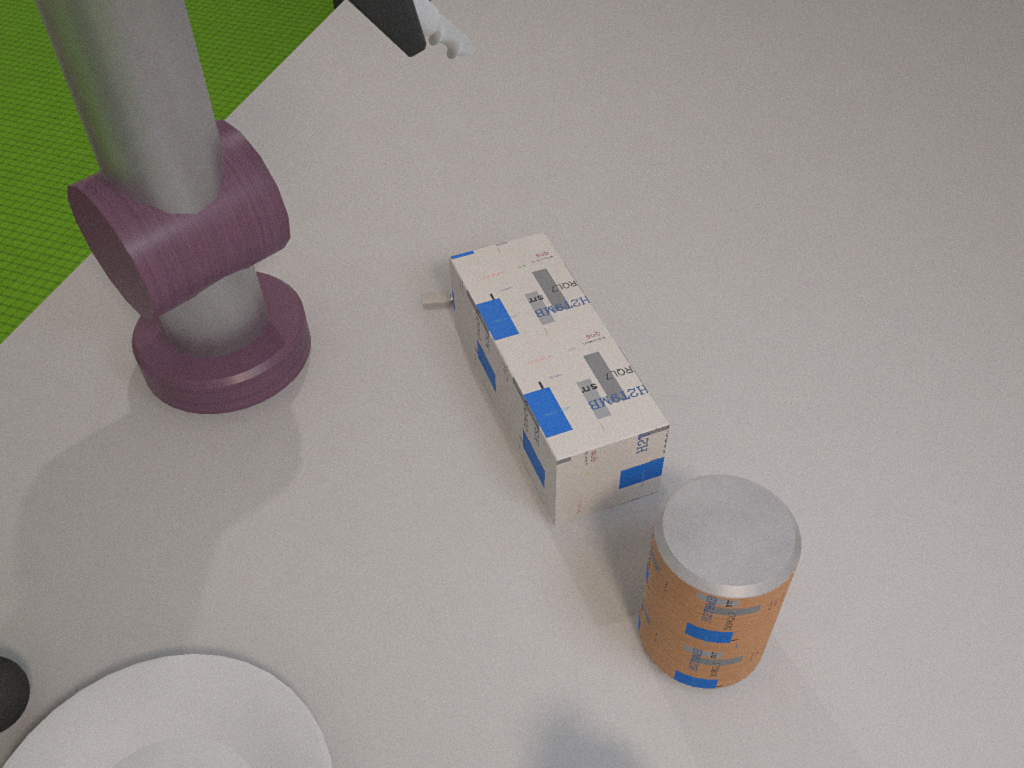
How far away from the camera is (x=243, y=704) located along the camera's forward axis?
521 millimetres

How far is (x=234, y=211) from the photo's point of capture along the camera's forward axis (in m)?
0.598

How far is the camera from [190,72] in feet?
1.751

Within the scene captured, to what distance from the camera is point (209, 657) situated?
0.530m

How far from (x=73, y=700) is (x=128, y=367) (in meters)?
0.277

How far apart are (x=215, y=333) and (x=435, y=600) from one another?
24.3cm

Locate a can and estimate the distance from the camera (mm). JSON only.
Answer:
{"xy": [716, 579], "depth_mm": 459}

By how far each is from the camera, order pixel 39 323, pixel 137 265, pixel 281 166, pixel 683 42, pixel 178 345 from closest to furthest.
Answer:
1. pixel 137 265
2. pixel 178 345
3. pixel 39 323
4. pixel 281 166
5. pixel 683 42

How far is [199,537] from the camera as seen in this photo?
2.007 feet

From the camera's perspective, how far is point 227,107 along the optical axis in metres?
2.577

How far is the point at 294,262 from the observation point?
793 mm

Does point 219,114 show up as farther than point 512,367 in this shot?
Yes

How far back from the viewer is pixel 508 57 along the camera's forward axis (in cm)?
101.3

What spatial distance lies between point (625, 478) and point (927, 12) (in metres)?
0.771

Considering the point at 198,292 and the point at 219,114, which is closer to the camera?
the point at 198,292

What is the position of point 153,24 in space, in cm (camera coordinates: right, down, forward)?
(-18.8, -18.8, 49.6)

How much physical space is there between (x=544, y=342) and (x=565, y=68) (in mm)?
481

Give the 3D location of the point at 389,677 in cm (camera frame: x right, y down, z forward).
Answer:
(-7.1, 16.9, 54.5)
